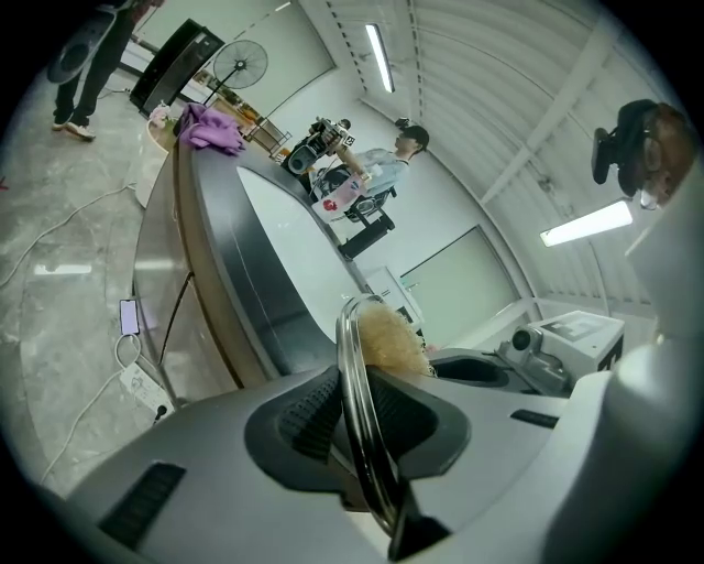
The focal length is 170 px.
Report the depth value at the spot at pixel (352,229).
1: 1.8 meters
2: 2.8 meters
2: 2.8 meters
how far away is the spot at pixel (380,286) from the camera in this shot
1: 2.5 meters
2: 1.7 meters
1: 2.5 meters
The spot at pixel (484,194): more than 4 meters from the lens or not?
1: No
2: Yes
1: No
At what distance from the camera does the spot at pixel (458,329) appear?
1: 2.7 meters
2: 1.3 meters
1: 2.7 meters
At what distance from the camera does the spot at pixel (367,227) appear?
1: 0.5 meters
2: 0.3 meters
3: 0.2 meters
1: 0.5 meters
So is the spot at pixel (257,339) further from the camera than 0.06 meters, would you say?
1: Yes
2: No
1: Yes
